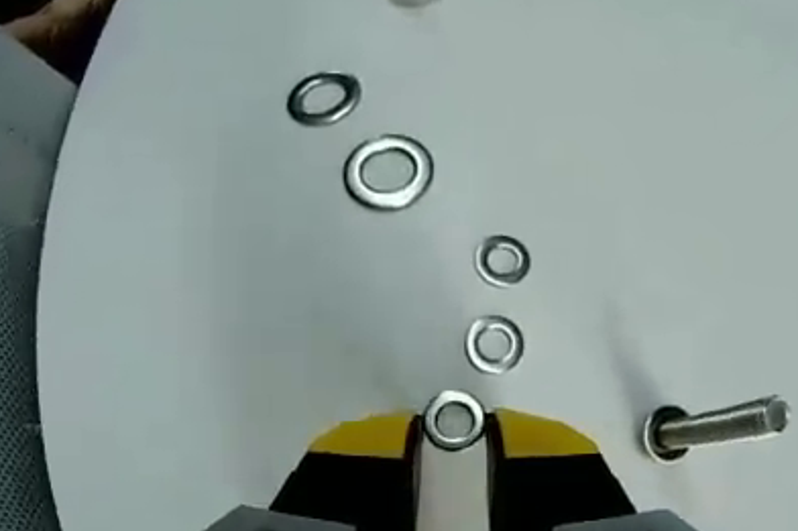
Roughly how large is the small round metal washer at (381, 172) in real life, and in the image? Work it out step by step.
Actual span: about 3.5 cm
Endpoints: (345, 172), (430, 172)
Apparent span = 430 - 345 = 85 px
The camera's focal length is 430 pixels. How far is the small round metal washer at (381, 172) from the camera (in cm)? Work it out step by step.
Depth = focal length * actual span / apparent span = 430 * 3.5 / 85 = 17.7 cm
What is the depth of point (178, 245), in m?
0.161
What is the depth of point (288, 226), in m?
0.165
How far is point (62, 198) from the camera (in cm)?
17.6
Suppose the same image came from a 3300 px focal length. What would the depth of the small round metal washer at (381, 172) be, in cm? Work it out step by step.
Depth = focal length * actual span / apparent span = 3300 * 3.5 / 85 = 135.9 cm
